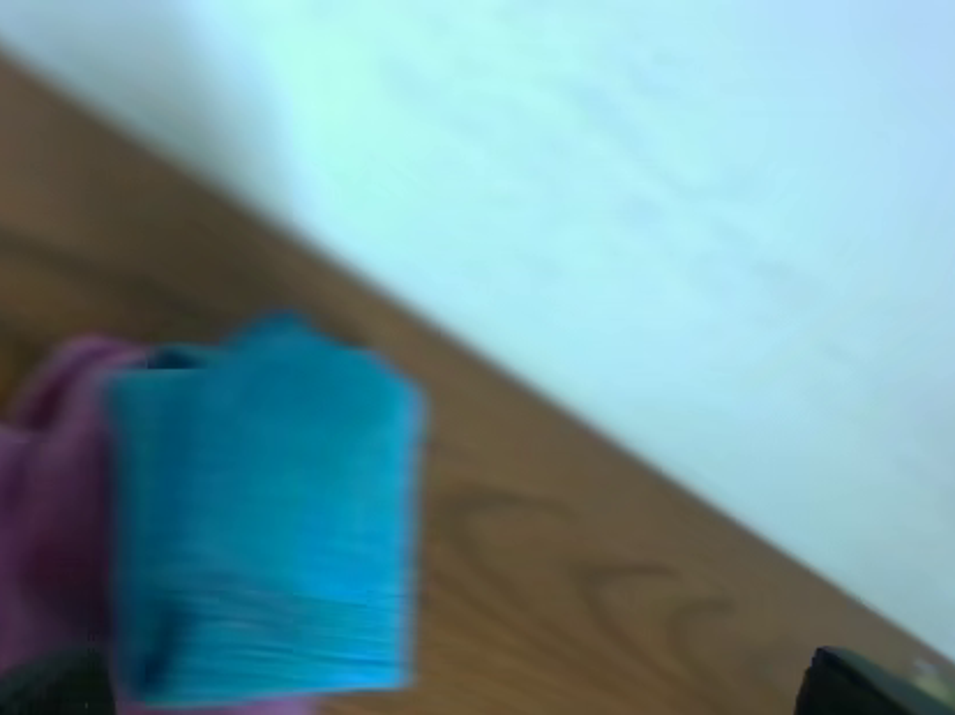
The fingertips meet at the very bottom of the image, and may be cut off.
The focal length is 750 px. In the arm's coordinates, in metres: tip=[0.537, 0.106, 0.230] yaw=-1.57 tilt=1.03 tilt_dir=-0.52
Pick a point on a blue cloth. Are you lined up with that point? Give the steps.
Blue cloth: at (264, 423)
Where the gripper would land, going straight down: (17, 700)
Gap right in the image ≈ 0.042 m
Gap up in the image ≈ 0.091 m
Image right, in the arm's axes = (cos(yaw), sin(yaw)) = (cos(-1.57), sin(-1.57)) = (0.001, -1.000)
Image up, in the arm's axes = (-sin(yaw), cos(yaw)) = (1.000, 0.001)
Move = gap right × image right + gap up × image up = 0.042 × (0.001, -1.000) + 0.091 × (1.000, 0.001) = (0.091, -0.042) m
Goal = tip + move = (0.537, 0.106) + (0.091, -0.042) = (0.628, 0.064) m
Distance to move = √(0.091² + (-0.042)²) = 0.100 m
Lined up (within 0.02 m)? 0.100 ≥ 0.02, so no
